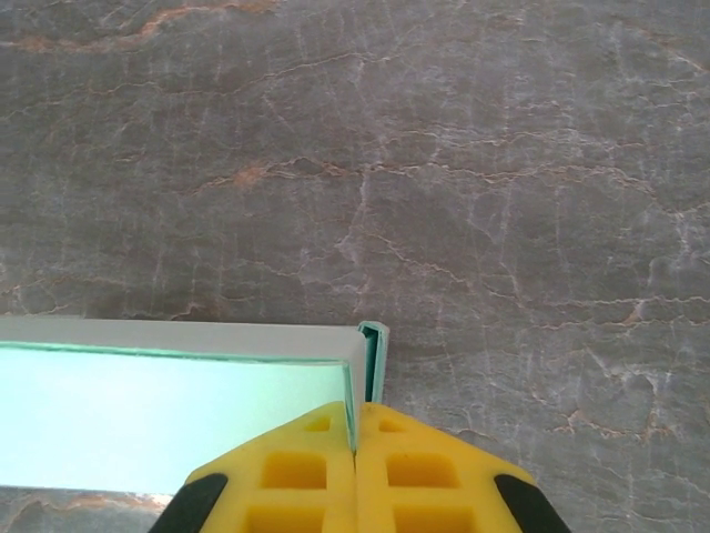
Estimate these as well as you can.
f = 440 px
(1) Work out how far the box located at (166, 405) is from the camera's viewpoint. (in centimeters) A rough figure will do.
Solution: 9 centimeters
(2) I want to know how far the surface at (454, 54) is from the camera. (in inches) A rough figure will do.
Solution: 9 inches
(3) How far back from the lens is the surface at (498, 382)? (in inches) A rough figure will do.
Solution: 8 inches
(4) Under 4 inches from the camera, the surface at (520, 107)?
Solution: No
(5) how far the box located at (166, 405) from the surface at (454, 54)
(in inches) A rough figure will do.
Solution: 8 inches
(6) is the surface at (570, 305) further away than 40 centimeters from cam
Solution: No
